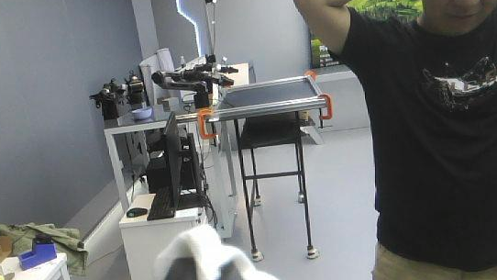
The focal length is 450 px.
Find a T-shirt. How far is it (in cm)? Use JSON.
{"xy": [431, 86], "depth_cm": 86.5}
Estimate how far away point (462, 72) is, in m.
0.849
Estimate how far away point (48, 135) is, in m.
3.543
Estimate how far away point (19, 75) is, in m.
3.222
